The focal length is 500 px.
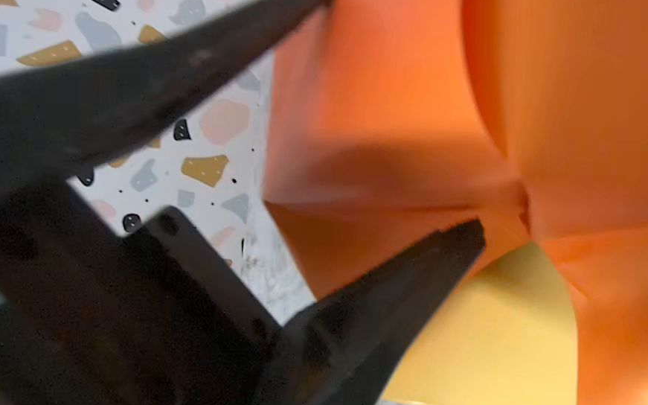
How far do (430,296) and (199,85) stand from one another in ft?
0.203

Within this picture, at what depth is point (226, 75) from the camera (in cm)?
10.7

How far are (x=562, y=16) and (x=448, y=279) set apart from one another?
0.215ft

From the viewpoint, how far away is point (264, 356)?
6.01 inches

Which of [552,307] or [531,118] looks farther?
[552,307]

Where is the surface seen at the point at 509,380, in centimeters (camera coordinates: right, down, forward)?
(6.1, 5.5, 15.7)

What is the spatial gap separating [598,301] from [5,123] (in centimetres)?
12.4

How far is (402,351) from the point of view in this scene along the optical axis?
11.1 cm

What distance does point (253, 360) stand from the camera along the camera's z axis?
0.152 meters

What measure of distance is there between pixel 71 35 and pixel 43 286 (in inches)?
25.30

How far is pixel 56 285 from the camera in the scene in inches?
4.37

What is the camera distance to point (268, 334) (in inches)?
6.21

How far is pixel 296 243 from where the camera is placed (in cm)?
15.7

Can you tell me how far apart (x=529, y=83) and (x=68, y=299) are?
0.306 feet

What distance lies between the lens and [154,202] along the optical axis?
28.35 inches

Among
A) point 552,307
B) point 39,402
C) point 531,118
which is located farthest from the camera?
point 552,307

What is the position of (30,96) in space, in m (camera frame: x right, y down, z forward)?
(-0.046, -0.017, 0.099)

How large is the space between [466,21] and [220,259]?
11.3 centimetres

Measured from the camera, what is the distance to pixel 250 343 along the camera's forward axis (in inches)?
5.97

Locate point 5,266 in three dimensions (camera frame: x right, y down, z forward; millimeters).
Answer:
(-52, 10, 106)

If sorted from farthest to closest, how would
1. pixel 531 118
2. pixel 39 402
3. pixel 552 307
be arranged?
pixel 552 307
pixel 39 402
pixel 531 118
